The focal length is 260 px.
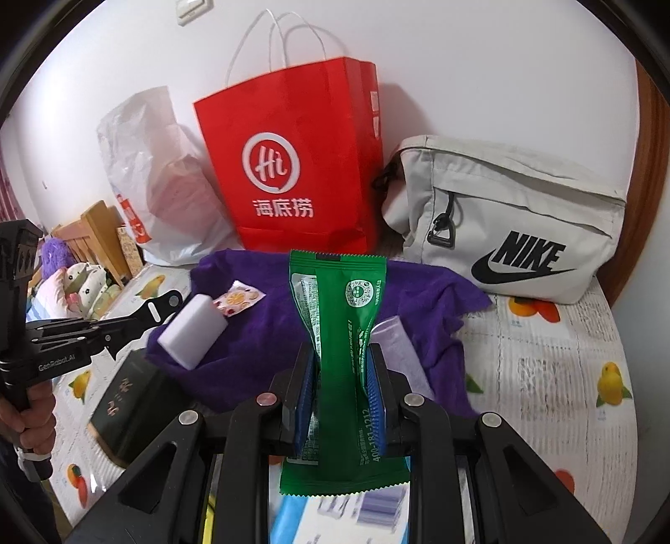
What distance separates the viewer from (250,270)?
1.196 ft

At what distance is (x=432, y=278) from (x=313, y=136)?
212 millimetres

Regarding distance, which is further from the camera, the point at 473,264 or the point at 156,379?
the point at 473,264

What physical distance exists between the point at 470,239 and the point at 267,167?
262 mm

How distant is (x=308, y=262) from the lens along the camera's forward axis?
0.133 metres

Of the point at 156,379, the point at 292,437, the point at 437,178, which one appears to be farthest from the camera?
the point at 437,178

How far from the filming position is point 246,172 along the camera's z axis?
313 millimetres

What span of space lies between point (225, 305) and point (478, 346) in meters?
0.317

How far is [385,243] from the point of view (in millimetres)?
398

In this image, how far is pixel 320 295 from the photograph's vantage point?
0.124 m

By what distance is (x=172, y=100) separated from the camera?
1.138 ft

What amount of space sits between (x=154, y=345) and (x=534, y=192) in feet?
1.580

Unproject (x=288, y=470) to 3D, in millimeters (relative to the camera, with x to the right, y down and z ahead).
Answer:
(-20, 73, 81)

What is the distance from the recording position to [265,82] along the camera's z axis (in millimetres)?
218

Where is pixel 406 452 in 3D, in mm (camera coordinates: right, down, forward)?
(20, 49, 63)

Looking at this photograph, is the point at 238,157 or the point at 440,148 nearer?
the point at 440,148

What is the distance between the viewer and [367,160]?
11.35 inches

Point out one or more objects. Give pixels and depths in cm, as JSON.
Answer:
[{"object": "green snack pouch", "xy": [337, 335], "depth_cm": 11.4}, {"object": "red paper bag", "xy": [293, 168], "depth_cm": 28.8}]
